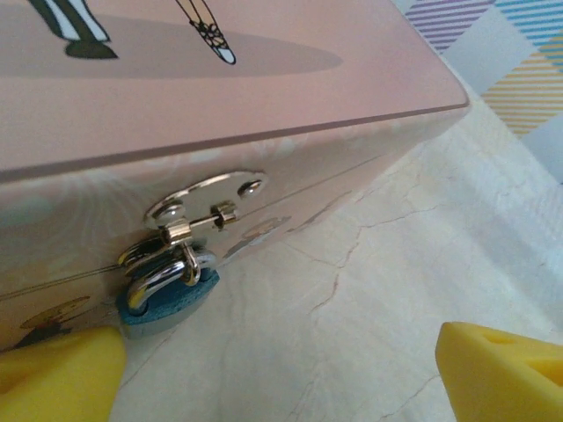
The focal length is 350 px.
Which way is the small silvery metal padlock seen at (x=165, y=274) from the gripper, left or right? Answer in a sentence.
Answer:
Relative to my fingers, the small silvery metal padlock seen at (x=165, y=274) is on my left.
